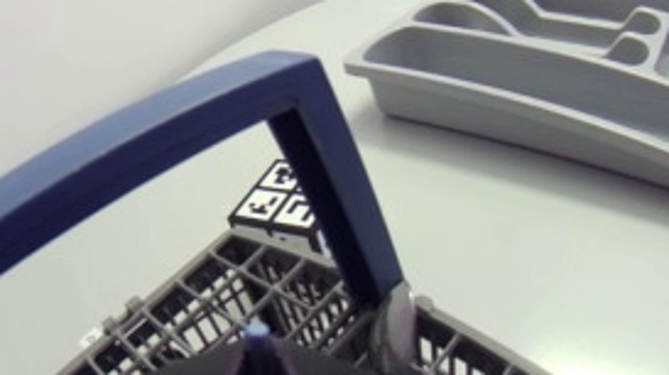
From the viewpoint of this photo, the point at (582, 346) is 0.268 m away.
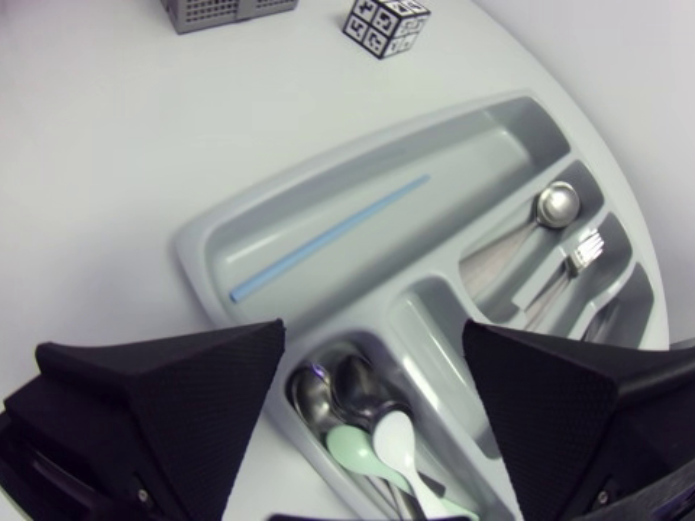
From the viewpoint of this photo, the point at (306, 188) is 0.190 m away.
